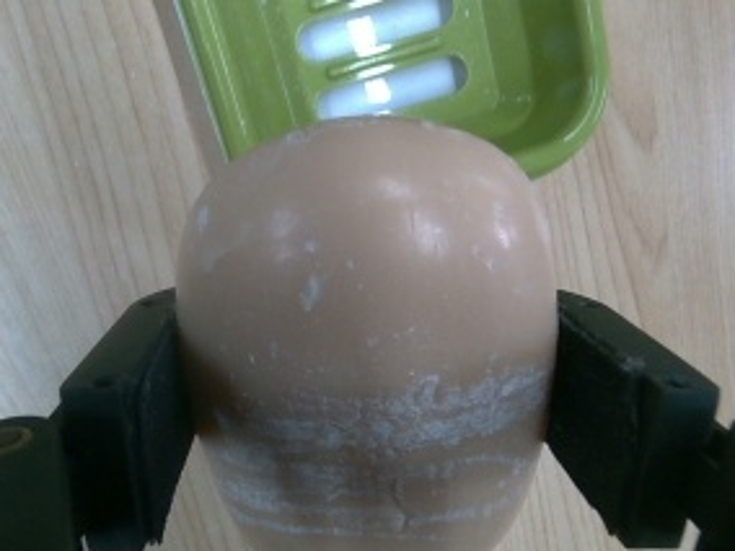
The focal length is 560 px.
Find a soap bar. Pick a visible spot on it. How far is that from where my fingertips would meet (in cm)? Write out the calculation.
Where the fingertips would meet: at (377, 342), depth: about 11.2 cm
Soap bar: at (368, 324), depth: about 6.4 cm
Forward = object depth - fingertip depth = 6.4 - 11.2 = -4.8 cm
Right of the fingertips: about -0.5 cm
Down from the fingertips: about -0.5 cm
Total distance = sqrt(forward^2 + right^2 + down^2) = sqrt((-4.8)^2 + (-0.5)^2 + (-0.5)^2) = 4.9 cm
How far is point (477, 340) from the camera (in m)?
0.066
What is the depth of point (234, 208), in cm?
6.6
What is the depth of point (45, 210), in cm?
15.8
